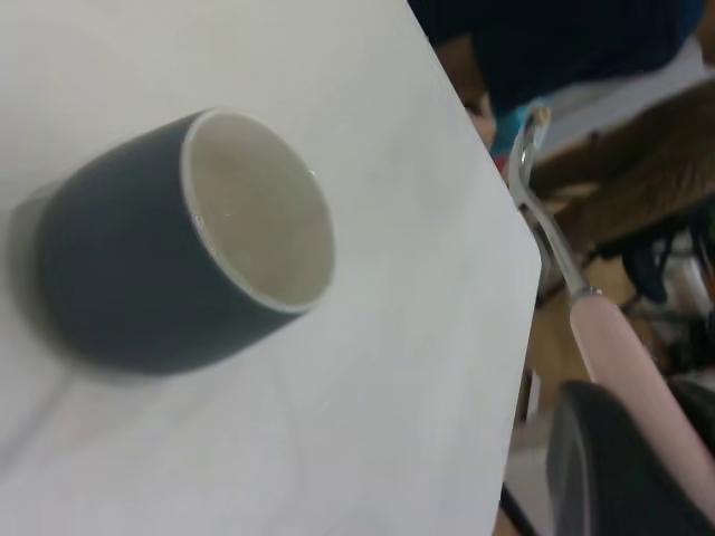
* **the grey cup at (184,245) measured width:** 11.4 centimeters
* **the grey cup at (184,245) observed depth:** 21.9 centimeters
